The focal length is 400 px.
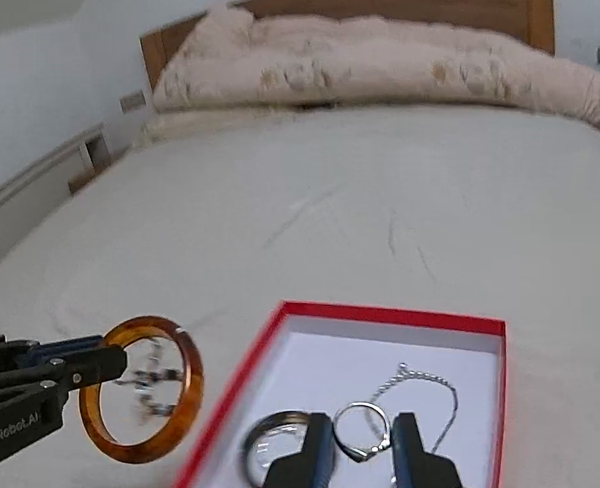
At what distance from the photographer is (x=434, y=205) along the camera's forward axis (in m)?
0.558

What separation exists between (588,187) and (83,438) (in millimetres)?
802

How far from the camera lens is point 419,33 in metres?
1.261

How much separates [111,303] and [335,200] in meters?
0.374

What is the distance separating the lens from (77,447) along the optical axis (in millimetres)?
307

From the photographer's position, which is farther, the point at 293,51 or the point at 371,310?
the point at 293,51

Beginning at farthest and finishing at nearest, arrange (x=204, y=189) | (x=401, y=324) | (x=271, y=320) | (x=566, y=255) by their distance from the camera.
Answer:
(x=204, y=189), (x=566, y=255), (x=271, y=320), (x=401, y=324)

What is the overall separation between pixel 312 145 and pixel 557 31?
125.9 centimetres

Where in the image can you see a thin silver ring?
[362,431]

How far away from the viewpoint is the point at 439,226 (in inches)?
19.87

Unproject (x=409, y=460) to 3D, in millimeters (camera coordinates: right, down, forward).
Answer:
(26, 52, 83)

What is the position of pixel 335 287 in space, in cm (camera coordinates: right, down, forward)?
(3.9, 4.8, 43.3)

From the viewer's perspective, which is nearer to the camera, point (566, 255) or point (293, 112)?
point (566, 255)

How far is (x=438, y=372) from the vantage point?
29.2cm

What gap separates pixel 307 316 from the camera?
1.174 feet

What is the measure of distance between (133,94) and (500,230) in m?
2.009

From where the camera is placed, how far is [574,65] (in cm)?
94.7

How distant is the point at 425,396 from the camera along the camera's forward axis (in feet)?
0.910
